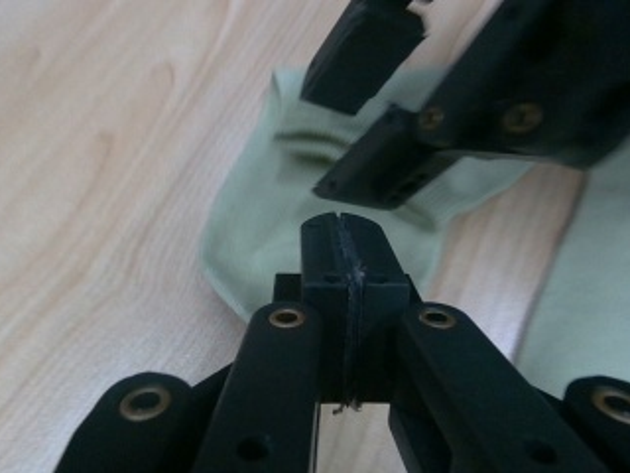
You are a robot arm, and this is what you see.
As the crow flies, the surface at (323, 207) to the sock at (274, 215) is 17 millimeters.
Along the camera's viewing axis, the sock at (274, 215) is 148 millimeters out.
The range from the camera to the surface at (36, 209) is 159 millimeters.
